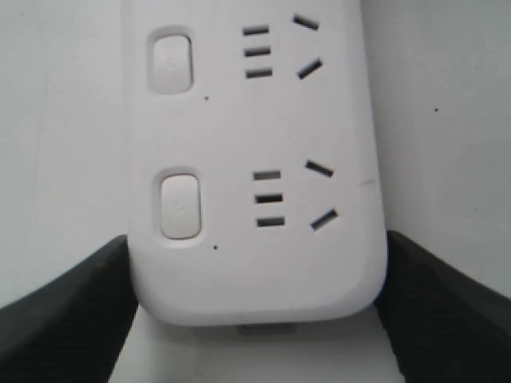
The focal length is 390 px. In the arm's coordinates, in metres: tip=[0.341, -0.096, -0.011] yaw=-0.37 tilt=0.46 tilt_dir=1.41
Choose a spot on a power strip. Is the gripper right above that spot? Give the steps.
Power strip: pixel (255, 136)
Where the gripper would land: (259, 278)
Gap right in the picture ≈ 0.001 m
Gap up in the picture ≈ 0.040 m
Picture right, in the arm's axes = (cos(yaw), sin(yaw)) = (cos(-0.37), sin(-0.37)) = (0.932, -0.362)
Picture up, in the arm's axes = (-sin(yaw), cos(yaw)) = (0.362, 0.932)
Move = gap right × picture right + gap up × picture up = 0.001 × (0.932, -0.362) + 0.040 × (0.362, 0.932) = (0.015, 0.037) m
Target = tip + move = (0.341, -0.096) + (0.015, 0.037) = (0.356, -0.059) m
Length of the move = √(0.015² + 0.037²) = 0.040 m
Lined up (within 0.02 m)? 0.040 ≥ 0.02, so no
